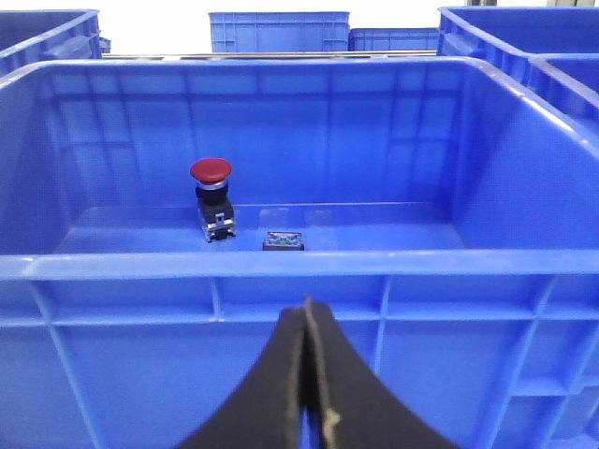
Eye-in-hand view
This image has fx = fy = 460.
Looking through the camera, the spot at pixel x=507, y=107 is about three hundred forty-eight millimetres away.
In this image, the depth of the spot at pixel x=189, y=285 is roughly one hundred seventy-six millimetres.
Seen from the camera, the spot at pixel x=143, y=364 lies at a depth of two hundred two millimetres.
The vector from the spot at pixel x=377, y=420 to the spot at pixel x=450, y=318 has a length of one hundred twenty-six millimetres.
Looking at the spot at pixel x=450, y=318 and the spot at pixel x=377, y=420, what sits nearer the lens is the spot at pixel x=377, y=420.
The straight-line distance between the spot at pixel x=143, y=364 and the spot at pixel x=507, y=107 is three hundred four millimetres.
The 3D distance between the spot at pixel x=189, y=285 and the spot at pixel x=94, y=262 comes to thirty-six millimetres.
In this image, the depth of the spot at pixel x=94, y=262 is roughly one hundred seventy-two millimetres.
